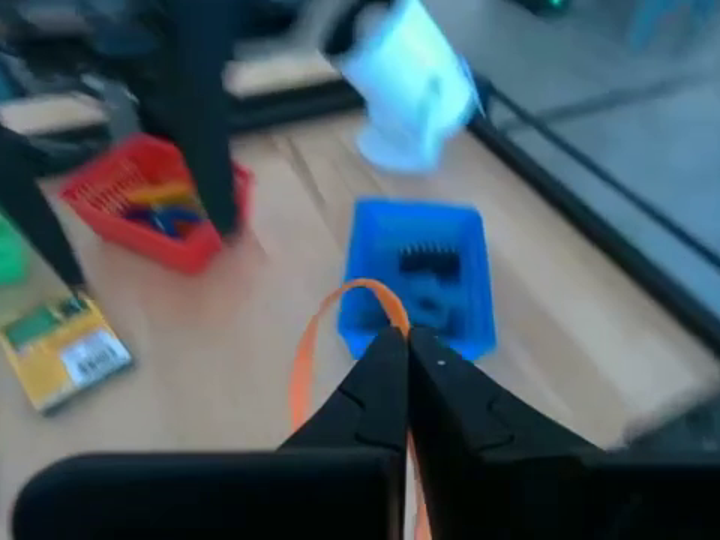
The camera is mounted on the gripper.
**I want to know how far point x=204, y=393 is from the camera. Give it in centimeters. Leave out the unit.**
38

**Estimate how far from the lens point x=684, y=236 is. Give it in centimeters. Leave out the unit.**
177

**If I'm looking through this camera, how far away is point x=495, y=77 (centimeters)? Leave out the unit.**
256

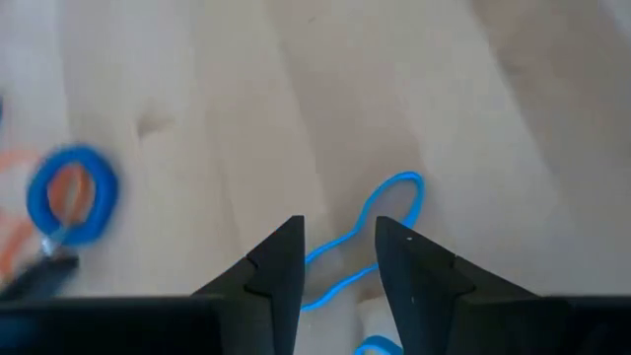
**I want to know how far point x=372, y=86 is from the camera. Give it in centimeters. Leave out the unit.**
16

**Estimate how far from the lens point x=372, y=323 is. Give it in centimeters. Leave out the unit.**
14

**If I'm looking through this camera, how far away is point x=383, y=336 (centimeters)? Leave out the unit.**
14

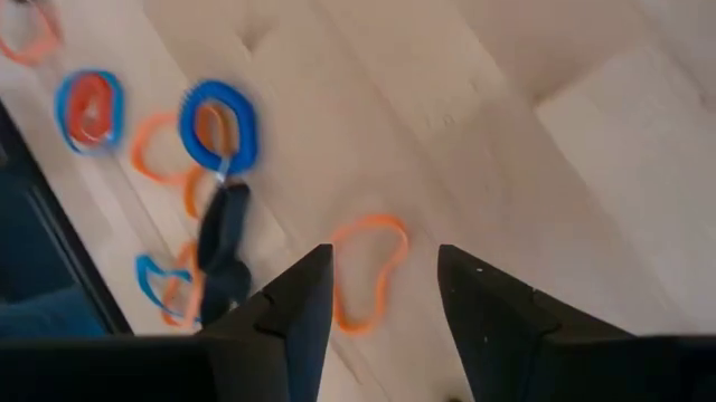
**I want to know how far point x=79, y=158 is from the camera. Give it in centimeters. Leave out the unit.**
29

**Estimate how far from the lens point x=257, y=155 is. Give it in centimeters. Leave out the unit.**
21

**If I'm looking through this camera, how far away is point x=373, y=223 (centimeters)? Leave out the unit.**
19

